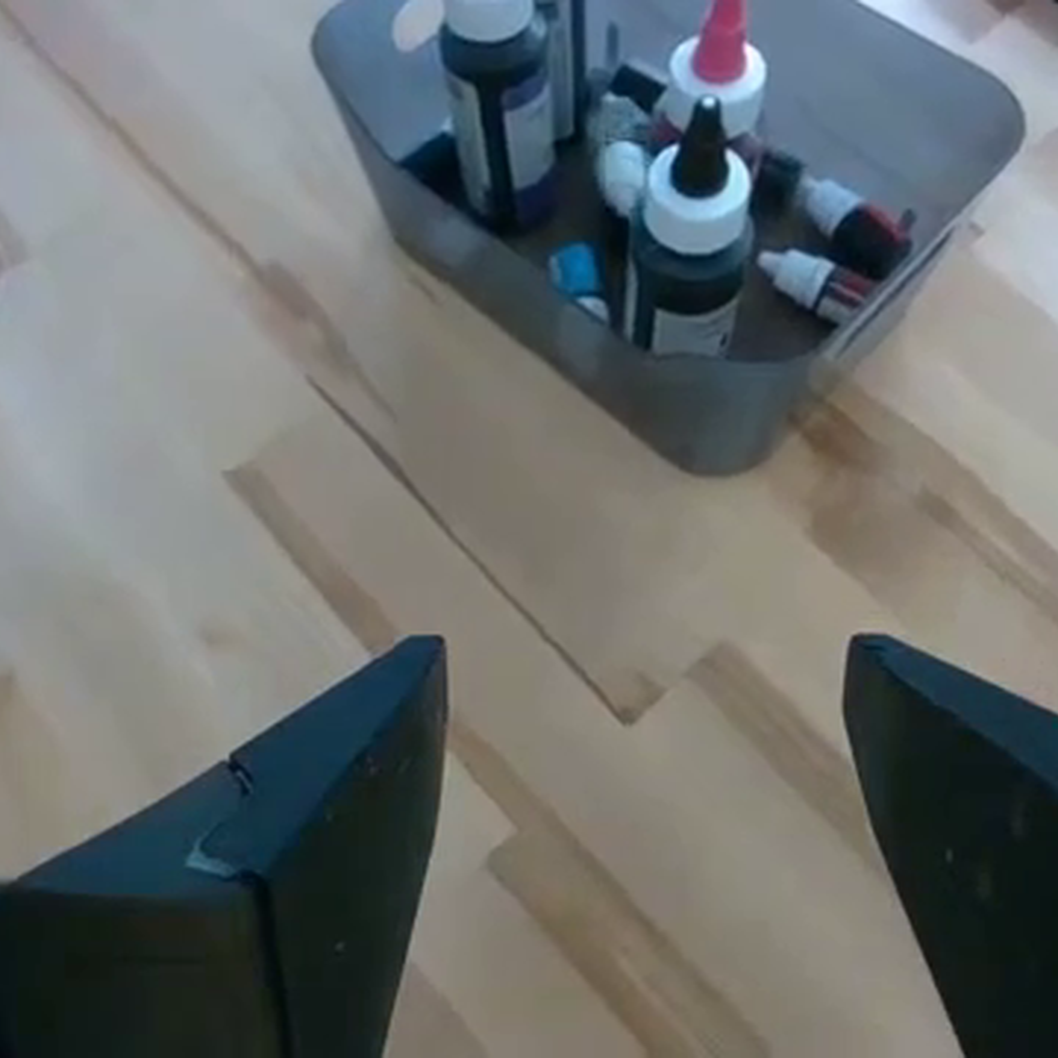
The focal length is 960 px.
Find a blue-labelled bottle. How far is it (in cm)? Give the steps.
Pixel: (512, 60)
Edges: (454, 119), (550, 109)
Size in pixels = sqrt((550 - 454)^2 + (119 - 109)^2) = 97 px
Real size ≈ 3.3 cm
Depth = focal length * real size / size in pixels = 960 * 3.3 / 97 = 32.7 cm
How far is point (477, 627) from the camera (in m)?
0.308
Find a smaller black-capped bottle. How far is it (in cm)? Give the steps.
Pixel: (689, 245)
Edges: (635, 215), (750, 238)
Size in pixels = sqrt((750 - 635)^2 + (238 - 215)^2) = 117 px
Real size ≈ 3.2 cm
Depth = focal length * real size / size in pixels = 960 * 3.2 / 117 = 26.3 cm
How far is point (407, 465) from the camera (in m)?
0.331
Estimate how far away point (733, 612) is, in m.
0.309
